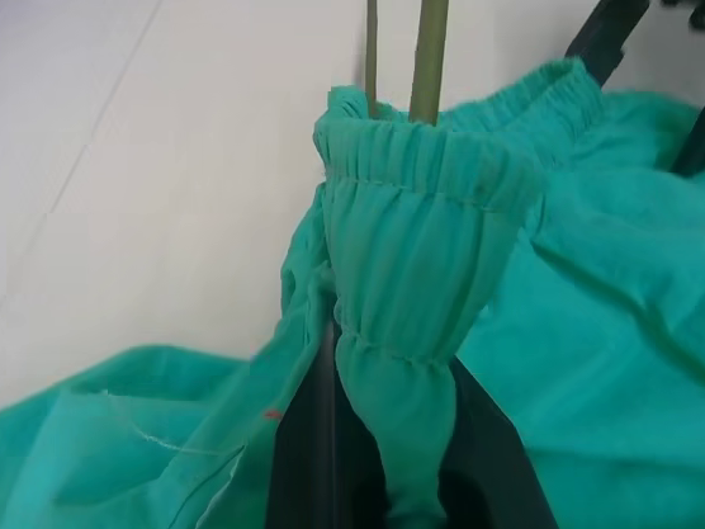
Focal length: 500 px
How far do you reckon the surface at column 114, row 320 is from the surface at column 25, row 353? about 4.1 centimeters
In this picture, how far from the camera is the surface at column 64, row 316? about 21.1 centimeters
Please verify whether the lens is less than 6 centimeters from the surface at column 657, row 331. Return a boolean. false
